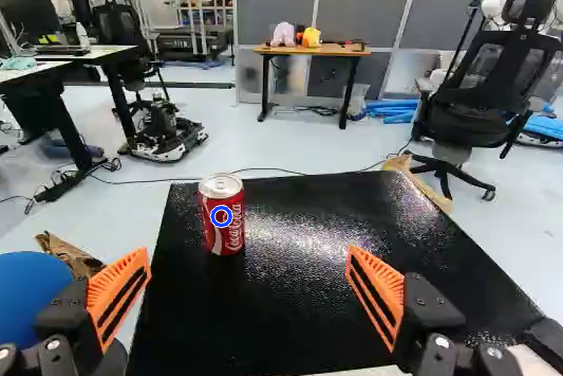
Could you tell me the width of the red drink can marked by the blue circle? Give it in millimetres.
54
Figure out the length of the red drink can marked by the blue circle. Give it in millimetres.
112
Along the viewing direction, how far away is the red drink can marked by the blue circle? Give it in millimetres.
314
